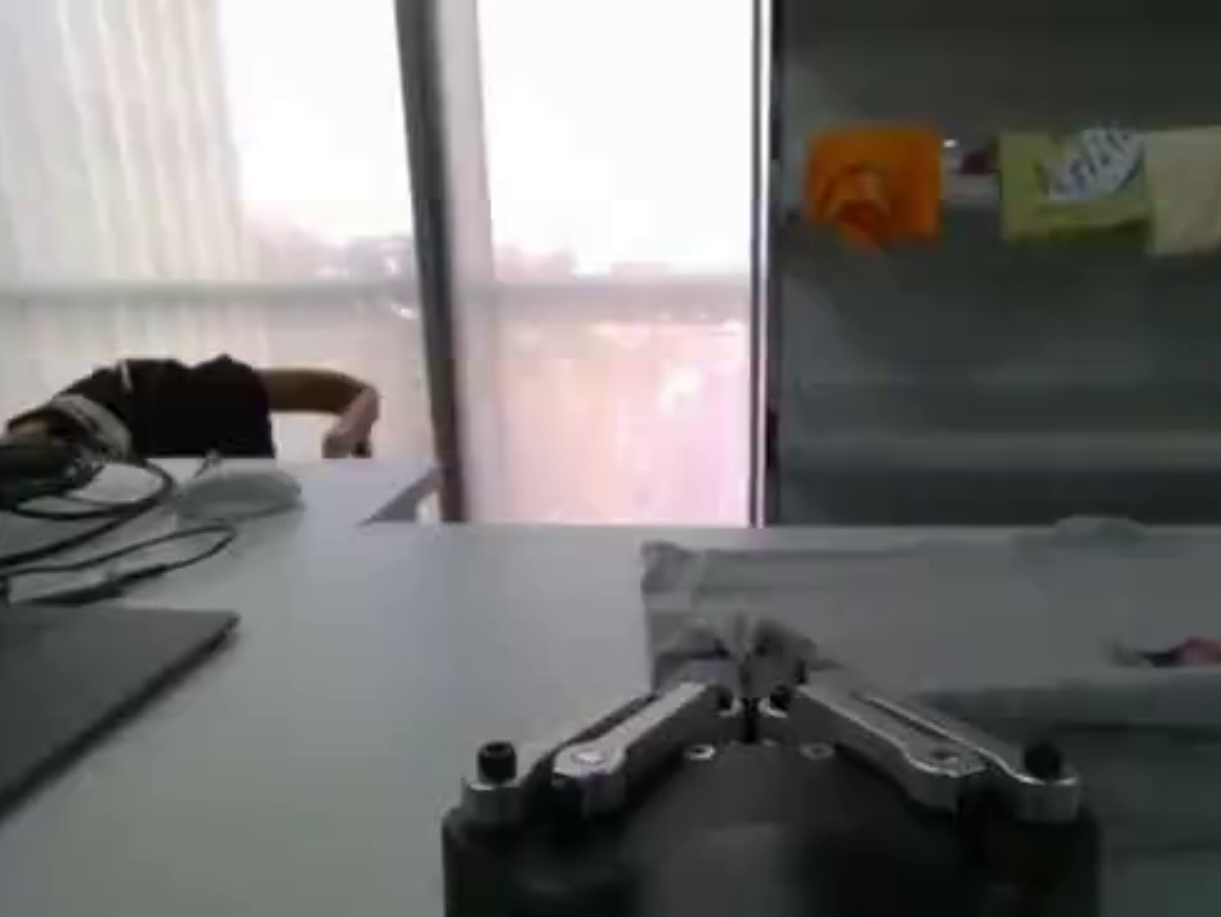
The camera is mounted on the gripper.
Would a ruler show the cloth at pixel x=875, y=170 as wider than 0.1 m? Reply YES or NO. YES.
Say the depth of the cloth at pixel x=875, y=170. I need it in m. 1.087 m.
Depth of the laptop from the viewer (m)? 0.417 m.
